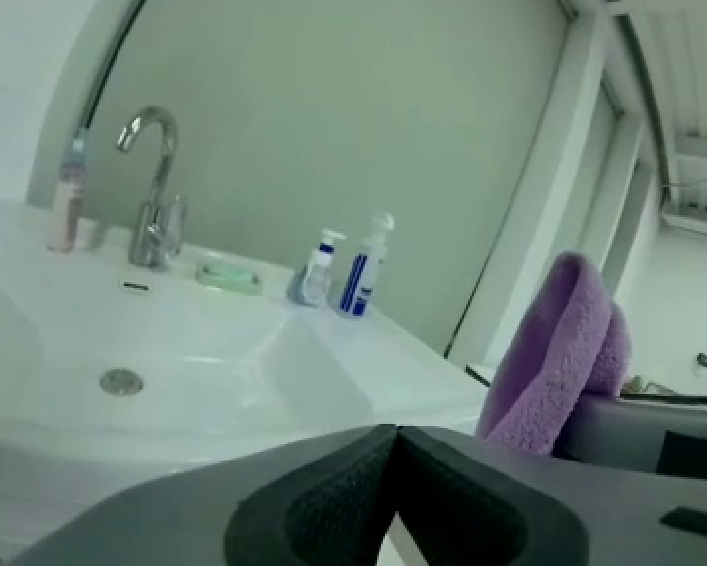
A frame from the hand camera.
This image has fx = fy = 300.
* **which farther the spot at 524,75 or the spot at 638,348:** spot at 638,348
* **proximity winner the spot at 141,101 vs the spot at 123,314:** spot at 123,314
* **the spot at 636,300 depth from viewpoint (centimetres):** 282
